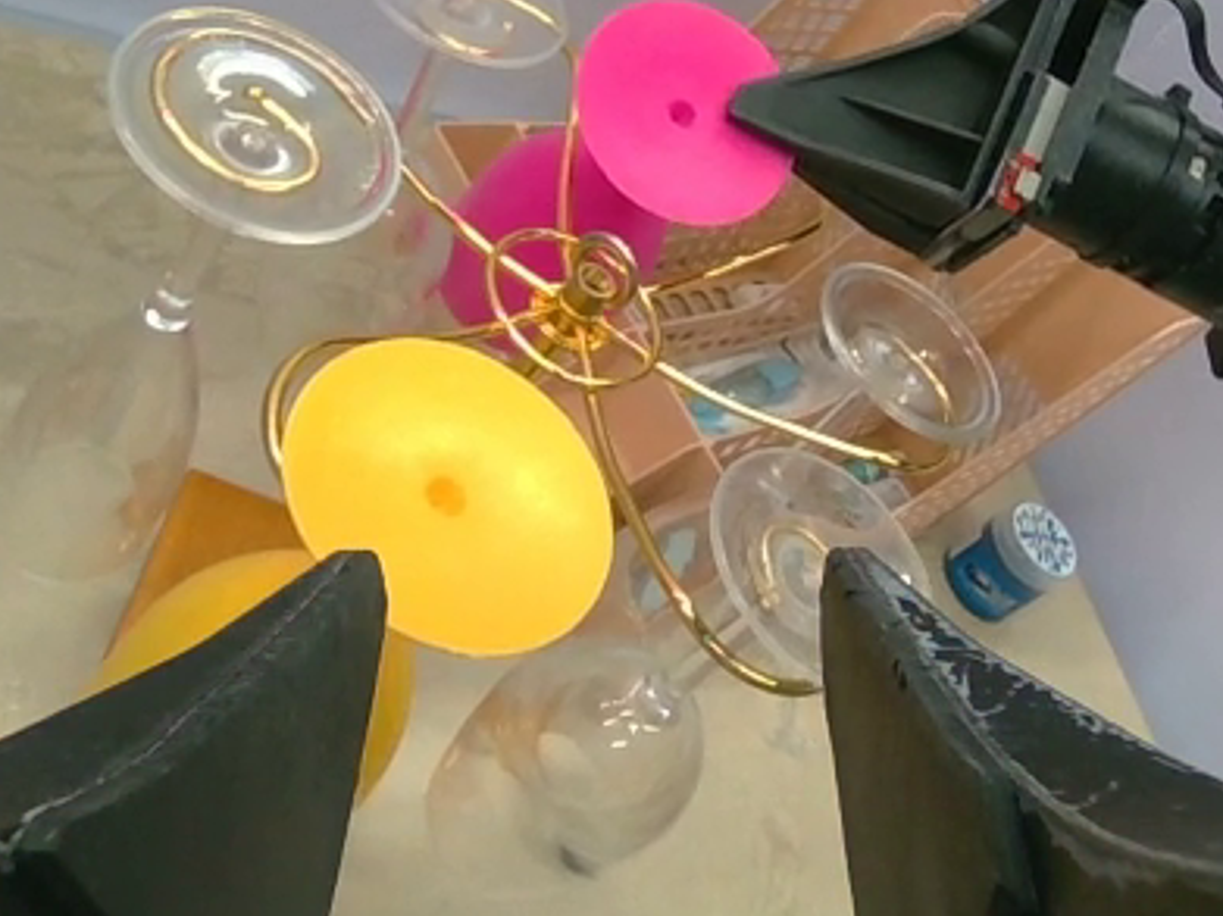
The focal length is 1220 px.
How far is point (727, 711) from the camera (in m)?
0.707
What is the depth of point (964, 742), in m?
0.087
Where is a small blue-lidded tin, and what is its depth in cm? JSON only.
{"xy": [1018, 561], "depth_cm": 83.7}
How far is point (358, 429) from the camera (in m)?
0.249
